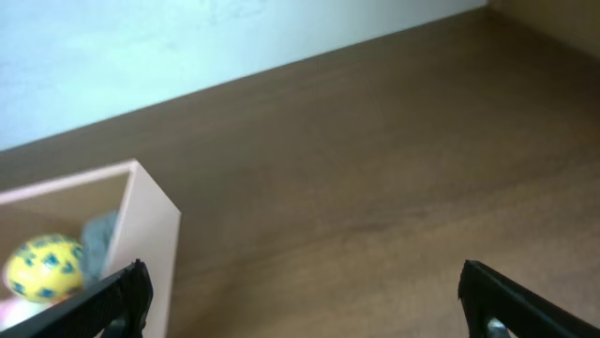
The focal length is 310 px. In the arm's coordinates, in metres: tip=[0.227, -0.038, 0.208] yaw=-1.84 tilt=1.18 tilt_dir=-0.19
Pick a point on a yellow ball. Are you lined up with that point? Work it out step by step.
Yellow ball: pixel (42, 270)
Going straight down, the gripper lands: below the picture
Error right in the picture ≈ -0.276 m
Error up in the picture ≈ 0.083 m
Picture right, in the arm's axes = (cos(yaw), sin(yaw)) = (cos(-1.84), sin(-1.84)) = (-0.266, -0.964)
Picture up, in the arm's axes = (-sin(yaw), cos(yaw)) = (0.964, -0.266)
Move = error right · picture right + error up · picture up = -0.276 · (-0.266, -0.964) + 0.083 · (0.964, -0.266) = (0.153, 0.244) m
Goal = tip + move = (0.227, -0.038) + (0.153, 0.244) = (0.380, 0.206) m
Length of the move = √(0.153² + 0.244²) = 0.288 m
Lined up (within 0.02 m)? 0.288 ≥ 0.02, so no
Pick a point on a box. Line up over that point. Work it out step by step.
Box: pixel (49, 207)
Going straight down, the gripper lands: below the picture
Error right in the picture ≈ -0.333 m
Error up in the picture ≈ 0.170 m
Picture right, in the arm's axes = (cos(yaw), sin(yaw)) = (cos(-1.84), sin(-1.84)) = (-0.266, -0.964)
Picture up, in the arm's axes = (-sin(yaw), cos(yaw)) = (0.964, -0.266)
Move = error right · picture right + error up · picture up = -0.333 · (-0.266, -0.964) + 0.170 · (0.964, -0.266) = (0.252, 0.276) m
Goal = tip + move = (0.227, -0.038) + (0.252, 0.276) = (0.479, 0.238) m
Length of the move = √(0.252² + 0.276²) = 0.374 m
Lined up before moving (within 0.02 m)? 0.374 ≥ 0.02, so no
